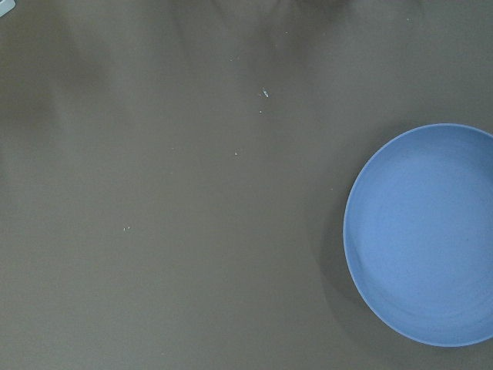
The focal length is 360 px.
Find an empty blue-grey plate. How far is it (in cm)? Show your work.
Pixel: (424, 240)
Endpoints: (417, 127), (417, 341)
Span in pixels = 341 - 127 = 214 px
True span ~ 21.2 cm
Depth = focal length * true span / span in pixels = 360 * 21.2 / 214 = 35.7 cm
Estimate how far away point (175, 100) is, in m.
0.37
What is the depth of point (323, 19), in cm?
38.9
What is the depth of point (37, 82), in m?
0.36
